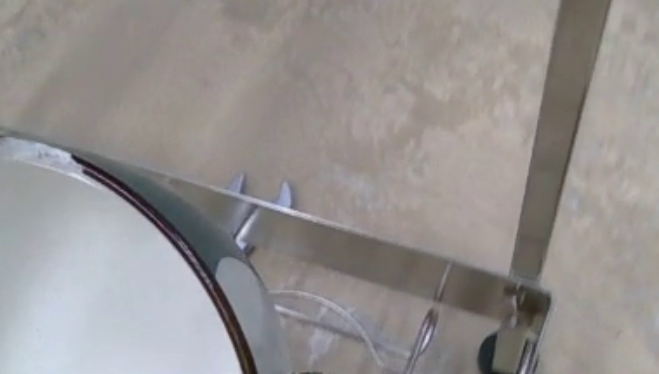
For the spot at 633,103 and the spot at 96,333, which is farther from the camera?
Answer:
spot at 633,103
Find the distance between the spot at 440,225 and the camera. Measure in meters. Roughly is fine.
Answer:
0.35
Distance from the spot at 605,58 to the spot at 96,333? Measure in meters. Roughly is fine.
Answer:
0.33
